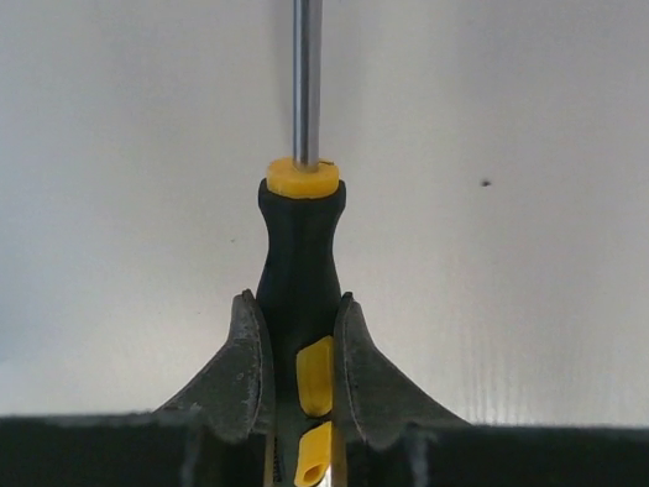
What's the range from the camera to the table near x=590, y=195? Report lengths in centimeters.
19.9
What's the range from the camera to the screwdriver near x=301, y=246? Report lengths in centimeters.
12.1
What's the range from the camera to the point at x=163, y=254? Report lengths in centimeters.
22.4
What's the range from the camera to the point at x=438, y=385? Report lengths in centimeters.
23.6
